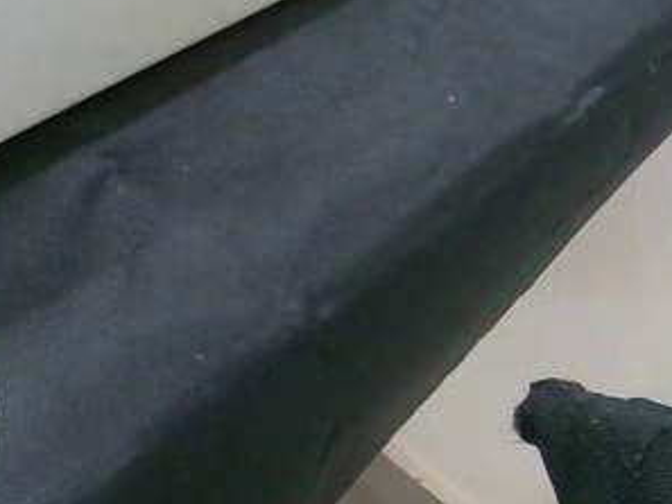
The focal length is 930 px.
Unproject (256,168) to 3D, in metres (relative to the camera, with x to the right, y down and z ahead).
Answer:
(-0.018, -0.018, 0.206)

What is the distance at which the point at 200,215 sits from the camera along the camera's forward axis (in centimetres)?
19.1

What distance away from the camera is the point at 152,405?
0.16 m

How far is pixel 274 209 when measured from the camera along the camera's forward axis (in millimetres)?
199

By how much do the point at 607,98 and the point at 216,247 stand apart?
0.436ft

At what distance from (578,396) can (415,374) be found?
0.12 metres

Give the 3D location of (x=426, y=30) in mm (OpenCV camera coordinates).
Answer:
(24, -60, 265)

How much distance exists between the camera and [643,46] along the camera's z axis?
28.7cm

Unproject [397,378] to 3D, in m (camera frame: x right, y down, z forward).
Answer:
(0.013, 0.029, 0.213)

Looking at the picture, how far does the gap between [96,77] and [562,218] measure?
0.443 feet

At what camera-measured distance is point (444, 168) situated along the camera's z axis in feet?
0.73

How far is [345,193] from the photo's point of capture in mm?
208

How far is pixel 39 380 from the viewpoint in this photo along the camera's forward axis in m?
0.15

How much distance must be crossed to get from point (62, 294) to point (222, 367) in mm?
33

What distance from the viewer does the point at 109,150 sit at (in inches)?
7.82

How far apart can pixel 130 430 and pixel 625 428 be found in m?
0.09

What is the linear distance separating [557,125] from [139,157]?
0.11 m

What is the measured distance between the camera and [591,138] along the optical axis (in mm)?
264
